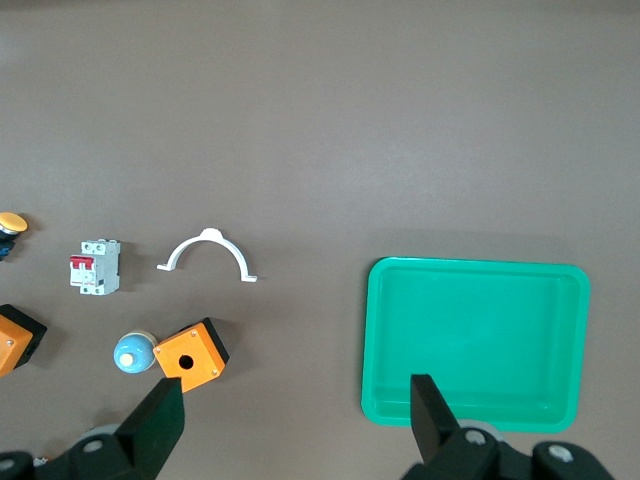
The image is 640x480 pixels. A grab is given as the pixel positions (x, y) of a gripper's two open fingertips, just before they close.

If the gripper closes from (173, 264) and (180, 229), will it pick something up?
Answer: No

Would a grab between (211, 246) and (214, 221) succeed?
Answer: Yes

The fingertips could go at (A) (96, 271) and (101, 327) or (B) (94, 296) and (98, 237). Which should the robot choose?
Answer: B

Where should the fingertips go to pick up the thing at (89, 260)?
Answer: [[95, 238], [97, 296]]

